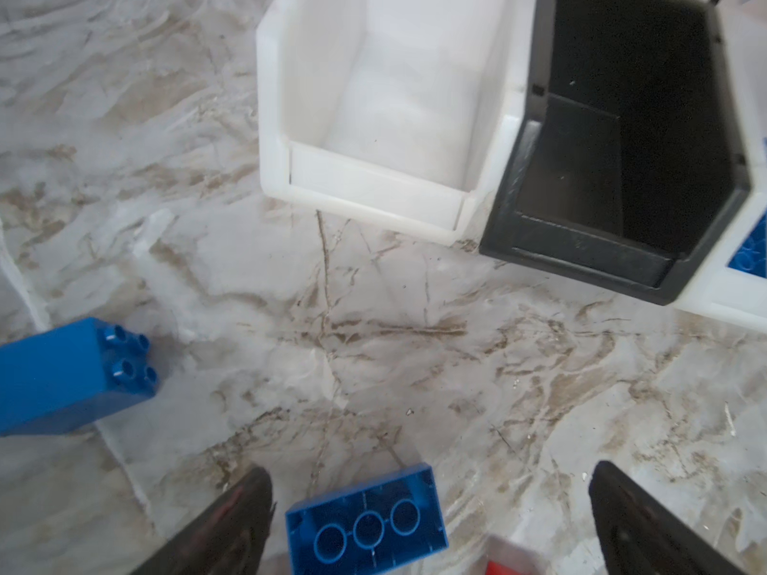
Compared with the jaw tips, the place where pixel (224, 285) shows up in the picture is higher.
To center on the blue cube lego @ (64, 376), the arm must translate left.
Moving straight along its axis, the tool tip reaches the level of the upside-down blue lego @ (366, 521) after 1 in.
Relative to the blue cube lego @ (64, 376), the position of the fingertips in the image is lower.
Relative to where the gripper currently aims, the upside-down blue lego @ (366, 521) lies 1 in left and 2 in down.
